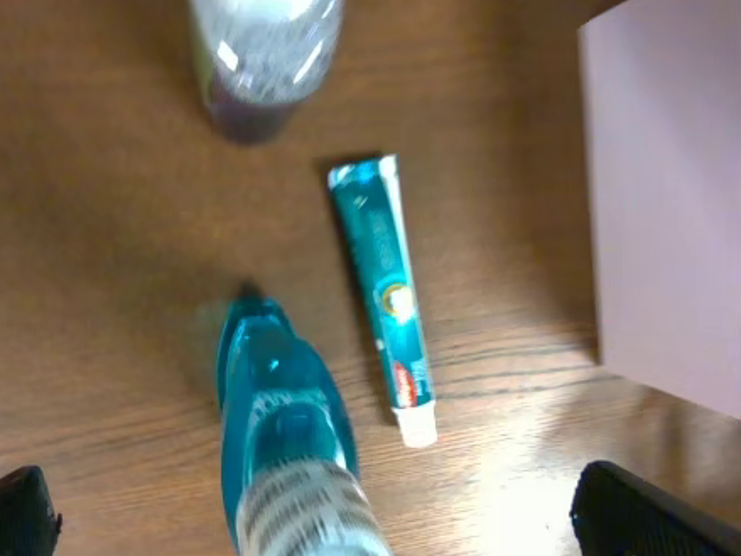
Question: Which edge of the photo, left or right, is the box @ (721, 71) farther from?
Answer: left

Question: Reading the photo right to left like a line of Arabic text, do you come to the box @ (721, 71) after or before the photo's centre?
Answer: before

